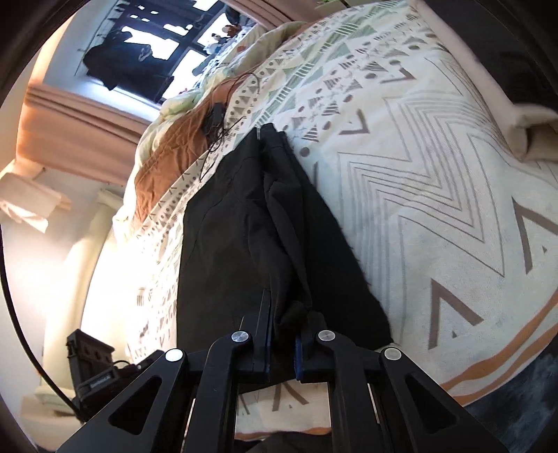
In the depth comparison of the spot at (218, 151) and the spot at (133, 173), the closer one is the spot at (218, 151).
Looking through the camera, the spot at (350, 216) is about 176 mm away.
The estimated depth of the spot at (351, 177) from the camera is 188 mm.
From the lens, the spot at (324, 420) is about 127 mm away.
